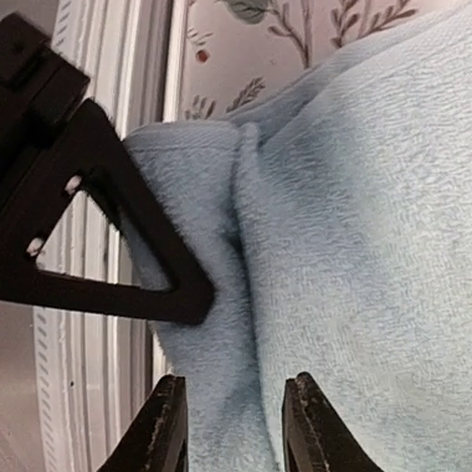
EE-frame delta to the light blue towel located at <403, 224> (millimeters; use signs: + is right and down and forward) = (51, -23, 39)
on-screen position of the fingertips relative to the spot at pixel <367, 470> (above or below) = above
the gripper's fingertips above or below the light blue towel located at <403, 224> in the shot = below
